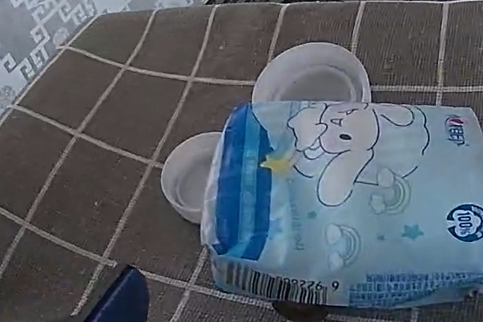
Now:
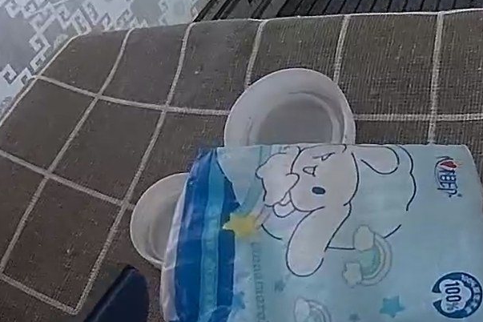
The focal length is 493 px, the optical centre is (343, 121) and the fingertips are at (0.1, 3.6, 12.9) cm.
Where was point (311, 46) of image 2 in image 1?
[329, 27]
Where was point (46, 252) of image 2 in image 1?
[74, 204]
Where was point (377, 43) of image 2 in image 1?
[390, 25]
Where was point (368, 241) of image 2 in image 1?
[389, 180]
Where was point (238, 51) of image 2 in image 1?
[262, 30]
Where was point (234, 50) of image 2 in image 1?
[258, 29]
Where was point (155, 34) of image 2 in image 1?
[181, 14]
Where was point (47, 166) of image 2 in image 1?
[76, 126]
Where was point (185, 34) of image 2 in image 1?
[211, 13]
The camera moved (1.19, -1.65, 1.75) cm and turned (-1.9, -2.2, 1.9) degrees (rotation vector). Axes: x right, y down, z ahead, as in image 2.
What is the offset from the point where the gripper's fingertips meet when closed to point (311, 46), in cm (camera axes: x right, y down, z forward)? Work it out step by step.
In image 1: (329, 27)
Lens distortion: small
Without the rotation = (329, 27) rotated by (1.9, 2.2, -1.9) degrees = (344, 10)
Disparity in y = 10 − 46 = -36 px
Pixels from centre = 10 − 121 = -111 px
Depth = (focal length × move down − pixels from centre × move ahead) / disparity = (493 × (-1.65) − (-111) × 1.75) / (-36) = (-813.45 − (-194.25)) / (-36) = -619.2 / (-36) = 17.2 cm
Right of the camera = (x − centre x) × depth / focal length = (311 − 343) × 17.2 / 493 = -1.1 cm
Down from the camera = (y − centre y) × depth / focal length = (46 − 121) × 17.2 / 493 = -2.6 cm
From the fingertips = (right, down, depth) − fingertips = (-1.1, -2.6, 17.2) − (0.1, 3.6, 12.9) = (-1.2, -6.2, 4.3) cm
Is that point where the fingertips would close? no
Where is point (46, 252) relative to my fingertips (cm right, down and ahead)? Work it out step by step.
In image 1: (74, 204)
Lens distortion: too large to triangulate
Estimated depth ≈ 13.6 cm
Right of the camera ≈ -9.7 cm
Down from the camera ≈ 4.3 cm
From the fingertips = (right, down, depth) − fingertips = (-9.7, 4.3, 13.6) − (0.1, 3.6, 12.9) = (-9.8, 0.7, 0.7) cm
Is that point where the fingertips would close? no
